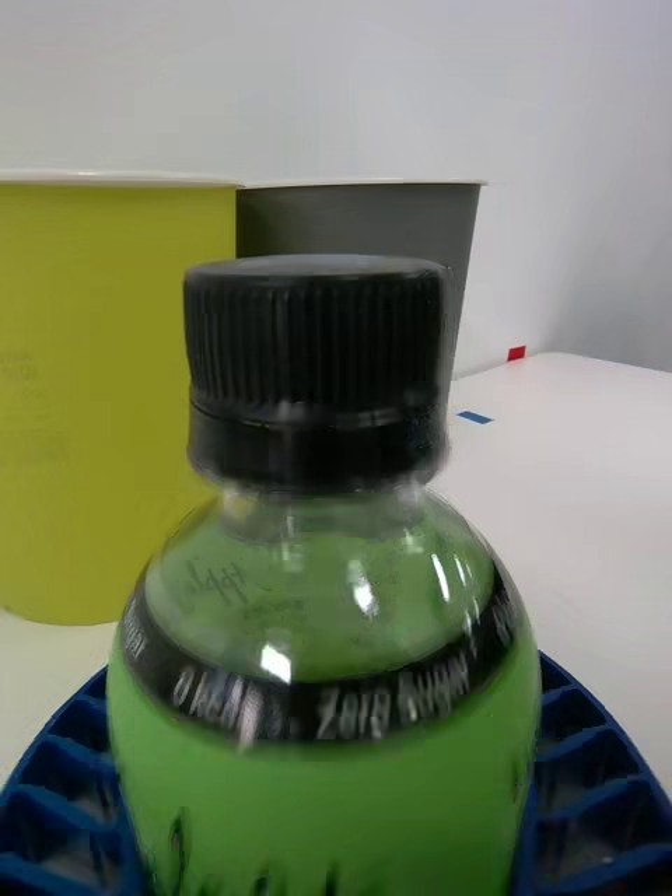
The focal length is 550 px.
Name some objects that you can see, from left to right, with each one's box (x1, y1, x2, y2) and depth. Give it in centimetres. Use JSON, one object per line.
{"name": "yellow cup", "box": [0, 175, 235, 624], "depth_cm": 27.3}
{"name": "gray cup", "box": [237, 182, 480, 372], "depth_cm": 34.5}
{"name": "blue tape piece", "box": [456, 410, 493, 424], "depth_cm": 60.4}
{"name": "red tape piece", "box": [507, 346, 526, 361], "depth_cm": 79.3}

